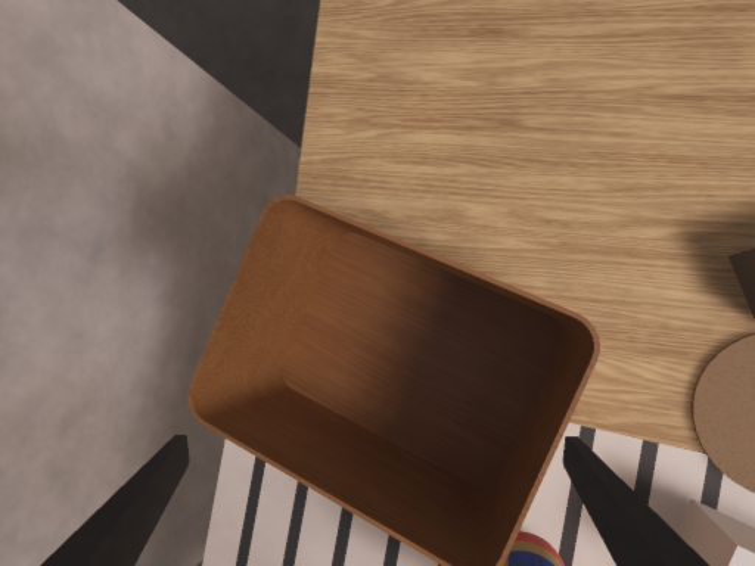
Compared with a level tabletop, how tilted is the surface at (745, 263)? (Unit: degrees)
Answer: 90
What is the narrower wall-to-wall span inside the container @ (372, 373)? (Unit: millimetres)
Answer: 129
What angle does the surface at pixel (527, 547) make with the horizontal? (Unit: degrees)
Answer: 90
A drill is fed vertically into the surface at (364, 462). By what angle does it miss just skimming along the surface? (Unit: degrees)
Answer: 0
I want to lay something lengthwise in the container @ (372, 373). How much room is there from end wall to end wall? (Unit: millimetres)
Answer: 178
